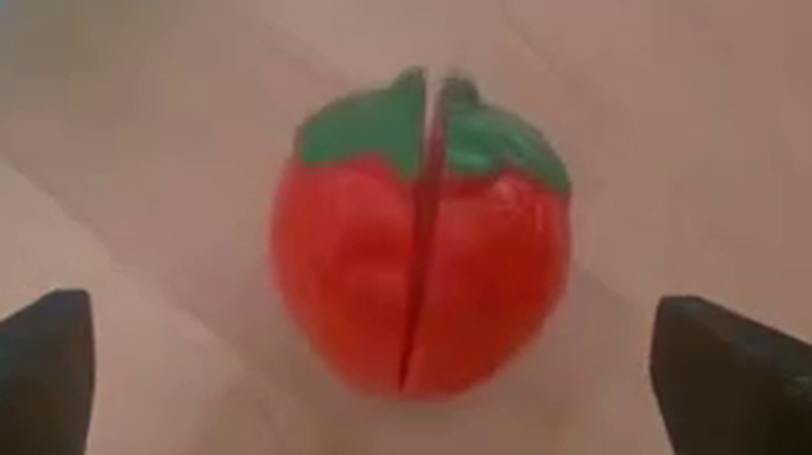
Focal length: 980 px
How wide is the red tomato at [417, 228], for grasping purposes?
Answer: 1.6 in
